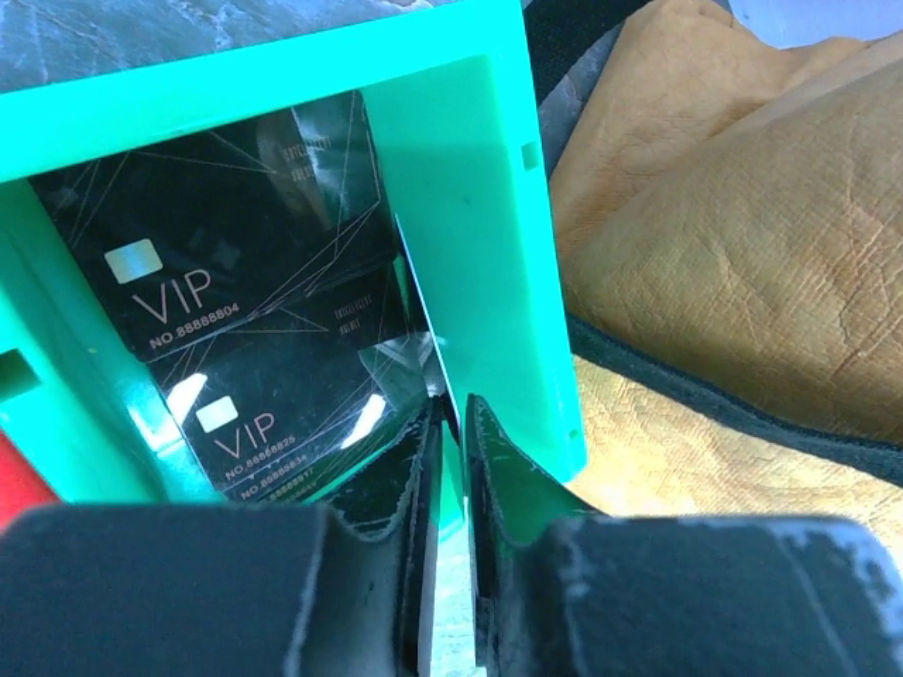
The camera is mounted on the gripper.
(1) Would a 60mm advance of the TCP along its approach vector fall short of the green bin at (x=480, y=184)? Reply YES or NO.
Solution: NO.
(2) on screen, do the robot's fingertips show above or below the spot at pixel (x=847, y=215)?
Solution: Below.
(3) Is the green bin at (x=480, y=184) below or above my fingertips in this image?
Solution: Above.
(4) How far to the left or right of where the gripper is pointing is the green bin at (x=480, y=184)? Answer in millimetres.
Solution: Right by 7mm.
